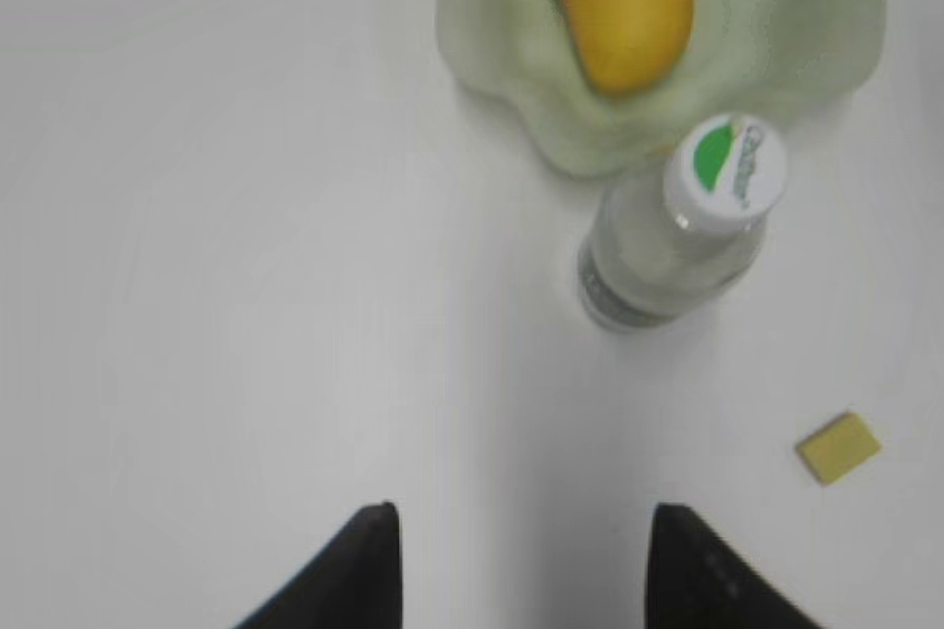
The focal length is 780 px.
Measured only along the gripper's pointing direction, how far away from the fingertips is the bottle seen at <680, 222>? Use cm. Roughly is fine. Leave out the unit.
14

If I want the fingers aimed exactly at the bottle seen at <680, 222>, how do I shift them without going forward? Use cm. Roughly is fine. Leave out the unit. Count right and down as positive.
[5, -2]

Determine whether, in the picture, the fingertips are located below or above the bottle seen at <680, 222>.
below

